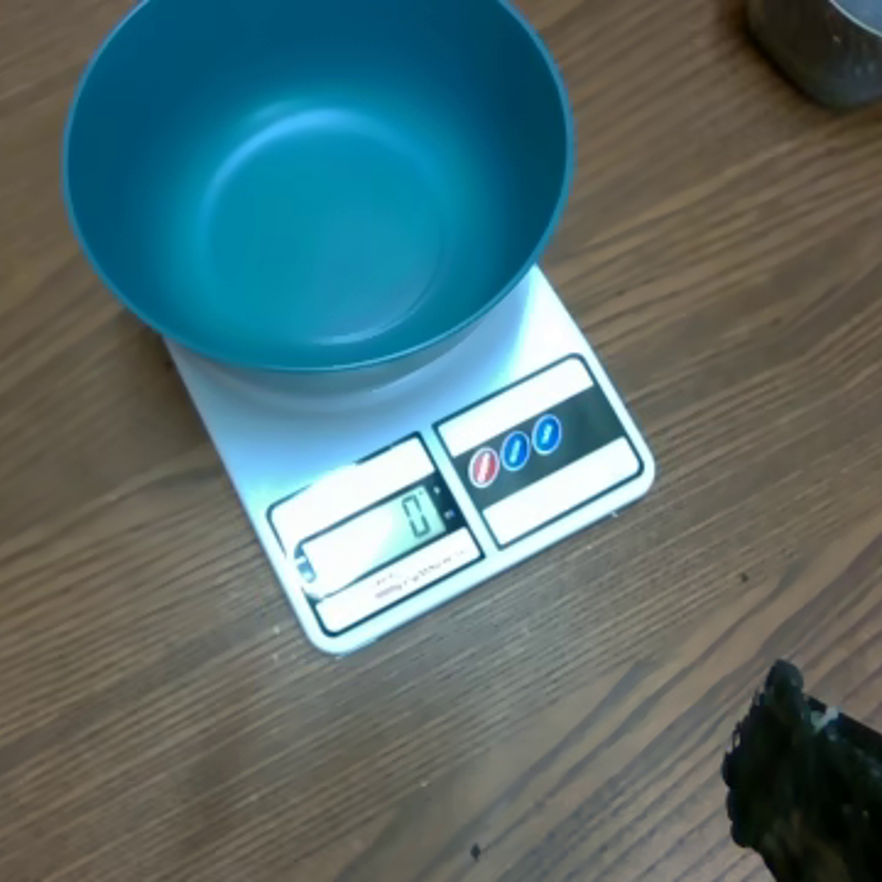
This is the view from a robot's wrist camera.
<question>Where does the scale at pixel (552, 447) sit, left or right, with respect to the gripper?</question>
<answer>right</answer>
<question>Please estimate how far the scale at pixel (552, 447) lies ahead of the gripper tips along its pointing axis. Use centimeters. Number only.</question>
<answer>21.2</answer>
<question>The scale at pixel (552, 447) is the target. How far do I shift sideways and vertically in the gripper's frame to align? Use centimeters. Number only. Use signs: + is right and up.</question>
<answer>(7.0, -6.8)</answer>
